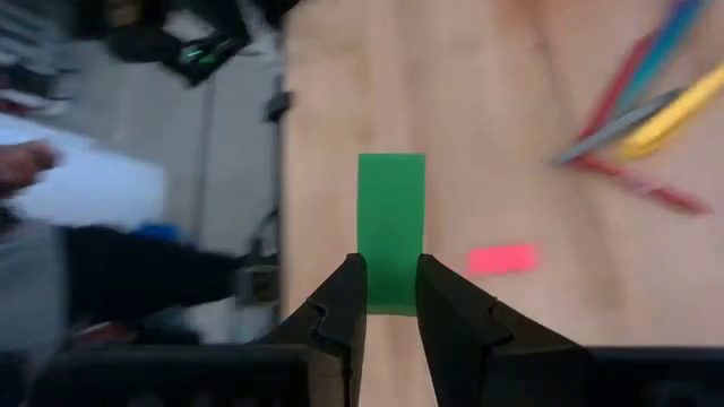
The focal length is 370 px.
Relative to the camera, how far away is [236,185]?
191.1 cm

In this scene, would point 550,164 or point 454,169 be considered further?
point 454,169

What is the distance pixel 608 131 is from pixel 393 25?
26.5 centimetres

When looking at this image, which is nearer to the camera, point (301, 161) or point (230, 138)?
point (301, 161)

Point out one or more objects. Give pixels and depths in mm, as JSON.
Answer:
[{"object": "green eraser", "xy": [391, 226], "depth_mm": 107}]

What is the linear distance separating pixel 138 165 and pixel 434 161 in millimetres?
2739

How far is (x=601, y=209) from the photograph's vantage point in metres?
0.252

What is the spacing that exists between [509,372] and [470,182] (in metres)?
0.279

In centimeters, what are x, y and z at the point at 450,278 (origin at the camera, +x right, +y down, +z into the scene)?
(2.2, 1.7, 8.7)

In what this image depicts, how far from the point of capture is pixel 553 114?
11.25 inches

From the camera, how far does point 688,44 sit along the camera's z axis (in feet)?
0.791

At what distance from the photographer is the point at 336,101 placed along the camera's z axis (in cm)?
45.4

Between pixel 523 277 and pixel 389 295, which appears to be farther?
pixel 523 277

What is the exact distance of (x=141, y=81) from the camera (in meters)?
3.366

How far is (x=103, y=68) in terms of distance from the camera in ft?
14.039

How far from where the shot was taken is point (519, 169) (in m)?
0.294

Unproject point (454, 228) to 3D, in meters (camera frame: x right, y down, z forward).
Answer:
(0.084, 0.020, 0.320)
